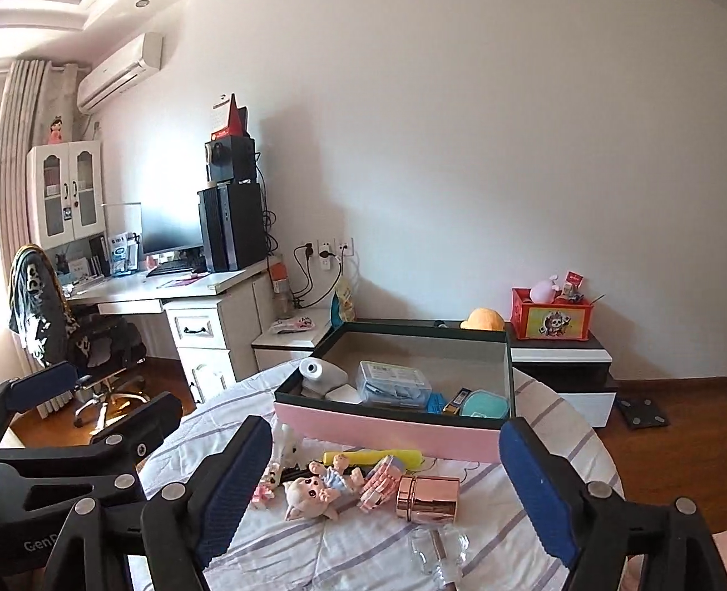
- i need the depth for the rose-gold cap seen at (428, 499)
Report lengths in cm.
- About 24.7 centimeters.
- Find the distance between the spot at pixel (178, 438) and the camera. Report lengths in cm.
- It's roughly 38.9 centimeters from the lens.
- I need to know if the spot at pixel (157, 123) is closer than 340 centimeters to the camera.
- yes
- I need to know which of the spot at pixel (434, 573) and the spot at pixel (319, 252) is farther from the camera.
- The spot at pixel (319, 252), I'd say.
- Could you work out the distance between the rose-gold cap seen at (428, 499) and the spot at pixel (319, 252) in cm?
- About 145.8 centimeters.
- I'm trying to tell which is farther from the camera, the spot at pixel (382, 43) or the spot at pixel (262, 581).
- the spot at pixel (382, 43)
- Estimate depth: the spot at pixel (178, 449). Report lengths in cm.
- About 36.5 centimeters.
